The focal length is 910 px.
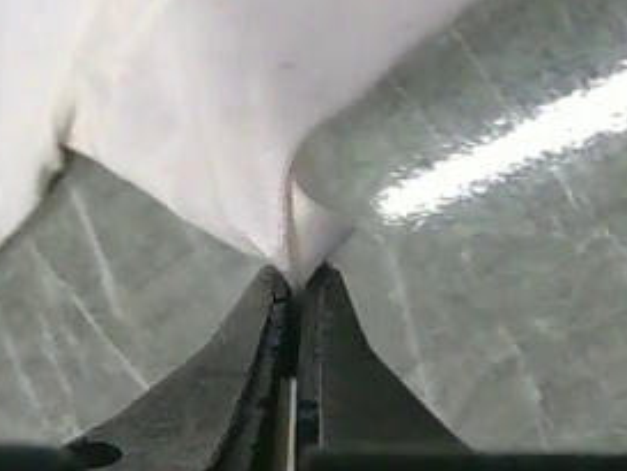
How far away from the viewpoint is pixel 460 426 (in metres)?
0.29

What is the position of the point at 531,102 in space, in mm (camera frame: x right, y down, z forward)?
(54, -33, 219)

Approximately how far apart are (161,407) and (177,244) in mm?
226

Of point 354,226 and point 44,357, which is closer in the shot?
point 354,226

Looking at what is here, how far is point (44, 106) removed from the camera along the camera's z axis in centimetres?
30.7

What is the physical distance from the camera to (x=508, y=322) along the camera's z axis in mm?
259

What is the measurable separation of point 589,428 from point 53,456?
9.83 inches

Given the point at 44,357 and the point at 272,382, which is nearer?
the point at 272,382

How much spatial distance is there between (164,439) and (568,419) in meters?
0.21

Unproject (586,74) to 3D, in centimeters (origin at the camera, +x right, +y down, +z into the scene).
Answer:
(6.4, -3.8, 20.8)

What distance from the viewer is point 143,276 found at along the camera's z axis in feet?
1.09

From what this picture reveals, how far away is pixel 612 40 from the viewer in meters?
0.20

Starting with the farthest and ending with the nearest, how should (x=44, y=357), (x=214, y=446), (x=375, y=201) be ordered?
(x=44, y=357) → (x=375, y=201) → (x=214, y=446)

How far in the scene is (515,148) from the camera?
0.748ft

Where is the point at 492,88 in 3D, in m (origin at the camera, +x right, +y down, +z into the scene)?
(0.045, -0.037, 0.222)

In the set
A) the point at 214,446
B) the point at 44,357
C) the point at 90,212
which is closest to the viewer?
the point at 214,446

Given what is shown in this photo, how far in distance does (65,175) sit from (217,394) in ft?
0.81

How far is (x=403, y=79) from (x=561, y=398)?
0.10 metres

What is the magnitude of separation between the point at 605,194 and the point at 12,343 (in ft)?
0.92

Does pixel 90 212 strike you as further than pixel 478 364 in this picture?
Yes

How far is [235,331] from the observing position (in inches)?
4.43

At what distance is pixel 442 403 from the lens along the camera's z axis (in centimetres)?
28.8

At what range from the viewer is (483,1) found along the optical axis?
21.2 centimetres
